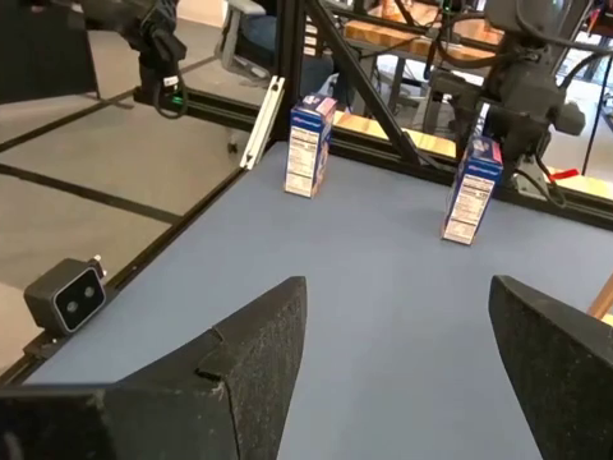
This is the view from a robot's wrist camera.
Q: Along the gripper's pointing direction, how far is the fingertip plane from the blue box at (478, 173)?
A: Roughly 37.4 cm.
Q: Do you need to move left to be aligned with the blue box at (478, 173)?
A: Nope.
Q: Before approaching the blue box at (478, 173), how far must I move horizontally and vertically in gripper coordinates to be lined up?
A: Right: 11.5 cm, down: 5.5 cm.
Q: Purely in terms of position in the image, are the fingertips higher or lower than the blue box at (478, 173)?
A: Lower.
